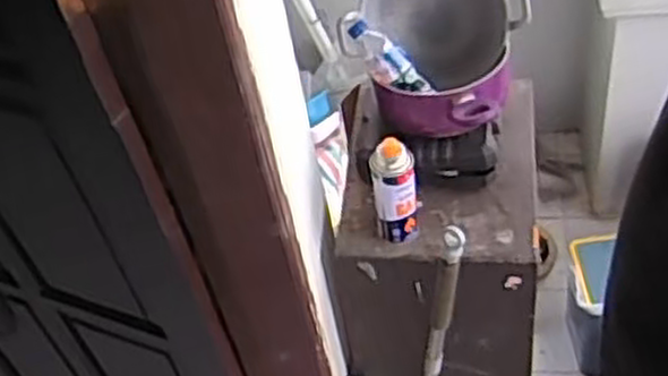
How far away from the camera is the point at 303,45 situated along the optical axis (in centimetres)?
285.2

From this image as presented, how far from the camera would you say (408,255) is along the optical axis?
141.9 centimetres

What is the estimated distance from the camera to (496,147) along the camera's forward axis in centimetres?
149.4

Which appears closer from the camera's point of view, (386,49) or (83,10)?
(83,10)

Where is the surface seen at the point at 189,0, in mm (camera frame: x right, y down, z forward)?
(-163, -212, 999)

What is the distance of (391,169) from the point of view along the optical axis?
1338 mm

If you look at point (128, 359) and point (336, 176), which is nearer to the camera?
point (128, 359)

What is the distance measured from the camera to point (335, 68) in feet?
9.432

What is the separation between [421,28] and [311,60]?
1.414 meters

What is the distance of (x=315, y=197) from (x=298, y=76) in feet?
1.397

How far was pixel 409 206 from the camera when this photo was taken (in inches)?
54.41

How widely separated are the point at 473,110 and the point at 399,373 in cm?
55.6

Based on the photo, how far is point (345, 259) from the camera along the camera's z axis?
4.669 ft

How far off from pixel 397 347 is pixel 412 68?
1.677 ft

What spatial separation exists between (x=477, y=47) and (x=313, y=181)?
1343 mm

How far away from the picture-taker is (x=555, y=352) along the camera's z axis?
2612 mm

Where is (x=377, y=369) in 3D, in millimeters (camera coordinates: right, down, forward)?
(82, 343, 1641)

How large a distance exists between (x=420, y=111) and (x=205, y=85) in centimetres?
45.3

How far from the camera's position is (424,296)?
4.805 ft

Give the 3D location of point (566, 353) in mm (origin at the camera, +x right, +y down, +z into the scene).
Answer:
(703, 502, 2590)

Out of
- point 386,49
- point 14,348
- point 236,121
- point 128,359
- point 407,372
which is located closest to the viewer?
point 236,121

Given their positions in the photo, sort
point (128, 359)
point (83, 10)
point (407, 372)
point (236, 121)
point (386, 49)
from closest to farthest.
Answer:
point (83, 10)
point (236, 121)
point (386, 49)
point (407, 372)
point (128, 359)

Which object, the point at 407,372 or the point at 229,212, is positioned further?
the point at 407,372
